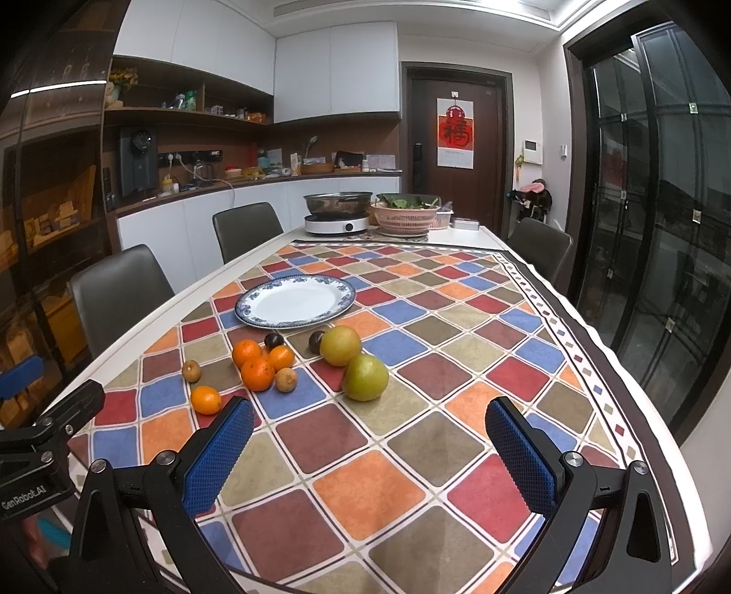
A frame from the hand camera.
Operator: Is the yellow-green fruit at pixel [366, 376] less than 0.023 m in width?
(A) No
(B) Yes
Robot: A
Operator: Which direction, right or left, gets the yellow-green fruit at pixel [366, 376] over to the orange at pixel [204, 399]?
(A) left
(B) right
Robot: A
Operator: Imagine sliding the yellow-green fruit at pixel [366, 376] to where the dark round fruit at pixel [272, 339] is: how far left/right, up/down and forward/back does it go, by the camera's axes?
(A) 0.124 m left, 0.026 m down and 0.090 m forward
(B) 0.124 m left, 0.026 m up and 0.090 m forward
(C) 0.124 m right, 0.026 m down and 0.090 m forward
(D) 0.124 m right, 0.026 m up and 0.090 m forward
Robot: B
